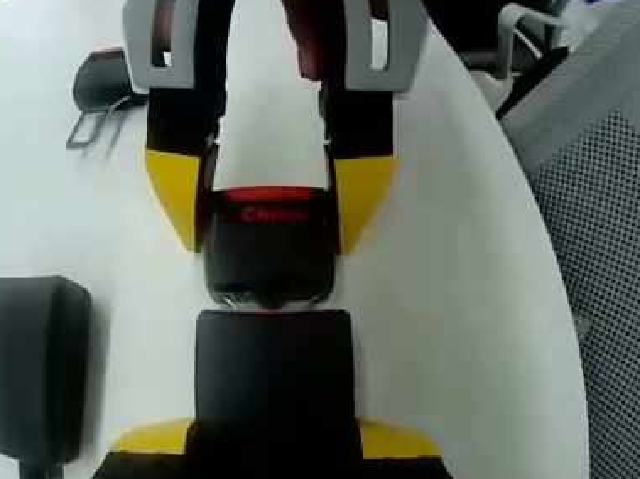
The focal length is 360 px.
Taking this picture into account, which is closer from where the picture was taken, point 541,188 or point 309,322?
point 309,322

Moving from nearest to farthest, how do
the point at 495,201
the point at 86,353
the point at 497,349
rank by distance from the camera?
the point at 86,353 → the point at 497,349 → the point at 495,201

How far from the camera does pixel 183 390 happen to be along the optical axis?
0.378ft

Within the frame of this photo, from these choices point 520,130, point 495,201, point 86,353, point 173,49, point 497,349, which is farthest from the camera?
point 520,130

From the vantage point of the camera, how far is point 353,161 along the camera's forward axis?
116 millimetres

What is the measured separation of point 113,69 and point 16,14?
1.167 feet

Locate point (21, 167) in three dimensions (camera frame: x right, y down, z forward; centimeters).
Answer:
(-17.1, -4.4, 15.0)

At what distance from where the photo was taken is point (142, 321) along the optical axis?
12.4 centimetres

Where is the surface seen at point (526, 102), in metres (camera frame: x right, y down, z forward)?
(0.141, -0.091, 0.198)

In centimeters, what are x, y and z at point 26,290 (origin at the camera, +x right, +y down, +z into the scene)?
(-10.9, 1.9, 9.9)

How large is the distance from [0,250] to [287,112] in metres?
0.171

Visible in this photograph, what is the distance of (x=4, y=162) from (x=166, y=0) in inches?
6.32

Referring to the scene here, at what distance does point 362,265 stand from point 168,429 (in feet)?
0.321

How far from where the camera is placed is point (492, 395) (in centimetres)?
12.9

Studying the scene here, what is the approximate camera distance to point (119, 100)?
6.72 inches

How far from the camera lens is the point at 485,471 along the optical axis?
0.372 ft

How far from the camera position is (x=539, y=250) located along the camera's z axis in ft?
0.546

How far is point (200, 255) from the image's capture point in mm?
141

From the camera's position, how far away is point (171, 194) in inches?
4.60

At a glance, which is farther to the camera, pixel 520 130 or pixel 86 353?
pixel 520 130

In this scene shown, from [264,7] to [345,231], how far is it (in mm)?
226

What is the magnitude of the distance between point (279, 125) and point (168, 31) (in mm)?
92

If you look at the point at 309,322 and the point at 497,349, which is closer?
the point at 309,322
